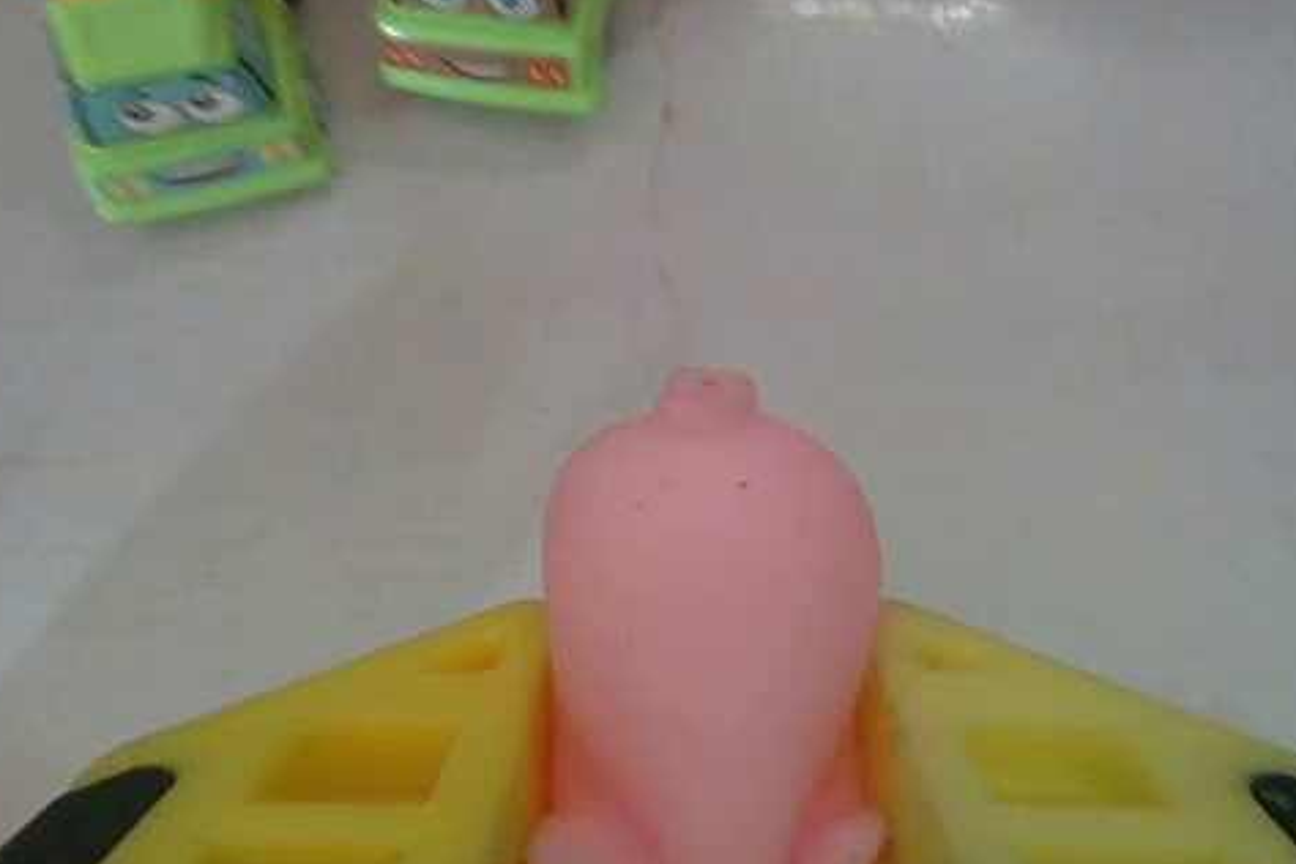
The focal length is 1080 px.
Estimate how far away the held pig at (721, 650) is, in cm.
8.1
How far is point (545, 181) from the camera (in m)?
0.146
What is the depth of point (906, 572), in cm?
13.3
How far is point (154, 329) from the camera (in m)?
0.141
